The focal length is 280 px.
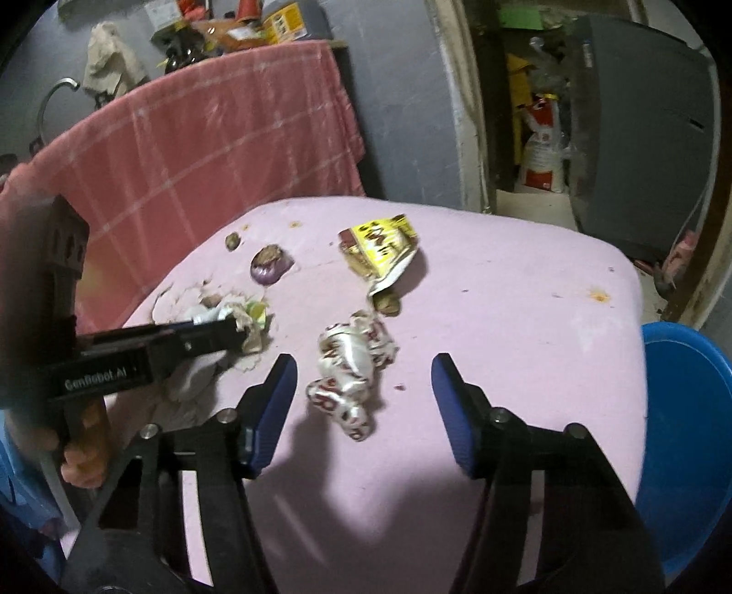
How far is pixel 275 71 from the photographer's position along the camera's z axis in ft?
1.11

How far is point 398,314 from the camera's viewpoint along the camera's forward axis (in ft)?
0.55

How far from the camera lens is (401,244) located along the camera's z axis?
187mm

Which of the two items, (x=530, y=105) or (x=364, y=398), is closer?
(x=364, y=398)

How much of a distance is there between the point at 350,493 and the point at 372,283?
120 millimetres

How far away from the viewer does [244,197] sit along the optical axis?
1.281 ft

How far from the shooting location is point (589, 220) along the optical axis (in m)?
0.72

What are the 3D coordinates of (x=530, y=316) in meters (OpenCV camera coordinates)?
(0.093, 0.014, 0.133)

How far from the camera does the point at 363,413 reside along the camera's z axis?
108mm

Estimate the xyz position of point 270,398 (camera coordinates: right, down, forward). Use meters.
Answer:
(-0.030, 0.036, 0.084)

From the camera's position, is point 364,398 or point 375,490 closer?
point 375,490

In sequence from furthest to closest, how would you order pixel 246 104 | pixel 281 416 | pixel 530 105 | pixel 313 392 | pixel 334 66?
pixel 530 105, pixel 334 66, pixel 246 104, pixel 313 392, pixel 281 416

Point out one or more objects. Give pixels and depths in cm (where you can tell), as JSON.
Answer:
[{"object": "blue basin", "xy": [682, 439]}, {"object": "grey cabinet", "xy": [641, 128]}, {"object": "brown scrap", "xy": [387, 304], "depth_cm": 16.9}, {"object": "yellow packet", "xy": [380, 247], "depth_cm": 19.5}, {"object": "red checked cloth", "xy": [206, 137], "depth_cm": 30.3}]

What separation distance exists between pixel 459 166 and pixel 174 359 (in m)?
0.61

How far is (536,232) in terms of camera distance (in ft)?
0.62

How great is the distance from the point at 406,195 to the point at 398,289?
55.2 cm

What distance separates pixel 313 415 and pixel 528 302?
0.13m

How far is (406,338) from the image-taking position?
152 mm
